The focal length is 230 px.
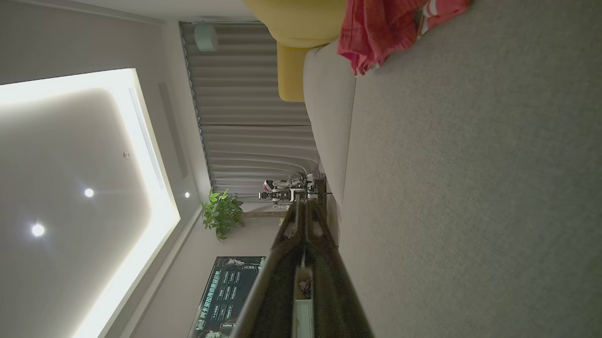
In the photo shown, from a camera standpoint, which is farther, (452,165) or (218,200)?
(218,200)

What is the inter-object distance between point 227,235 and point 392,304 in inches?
156.57

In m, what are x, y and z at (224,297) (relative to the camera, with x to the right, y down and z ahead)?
(-0.963, 1.372, 2.893)

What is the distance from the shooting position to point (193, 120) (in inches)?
156.64

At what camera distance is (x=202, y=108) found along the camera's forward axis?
154.35 inches

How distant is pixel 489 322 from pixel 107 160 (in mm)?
3289

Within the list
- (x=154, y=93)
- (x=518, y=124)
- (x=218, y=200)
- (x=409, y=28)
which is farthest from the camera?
(x=218, y=200)

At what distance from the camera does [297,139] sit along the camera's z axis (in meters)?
4.209

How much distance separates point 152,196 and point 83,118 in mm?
1362

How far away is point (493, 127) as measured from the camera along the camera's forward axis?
0.140 metres

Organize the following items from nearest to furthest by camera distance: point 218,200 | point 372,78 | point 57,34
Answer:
point 372,78 → point 57,34 → point 218,200

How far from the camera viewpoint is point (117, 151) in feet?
8.668

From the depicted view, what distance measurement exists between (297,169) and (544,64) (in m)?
4.422

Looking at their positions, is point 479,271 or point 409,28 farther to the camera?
point 409,28

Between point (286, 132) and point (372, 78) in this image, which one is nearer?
point (372, 78)

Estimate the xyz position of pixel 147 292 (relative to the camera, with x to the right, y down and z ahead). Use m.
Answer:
(-1.984, 1.355, 2.949)

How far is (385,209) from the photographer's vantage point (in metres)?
0.282

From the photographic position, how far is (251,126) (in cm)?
407.7

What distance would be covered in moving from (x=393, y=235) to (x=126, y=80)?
3.518 meters

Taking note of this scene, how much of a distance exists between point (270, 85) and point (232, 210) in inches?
86.16

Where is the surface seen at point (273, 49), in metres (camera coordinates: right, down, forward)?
(-0.422, -2.105, 3.478)

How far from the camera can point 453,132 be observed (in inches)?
6.69

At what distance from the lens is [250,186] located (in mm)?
4708
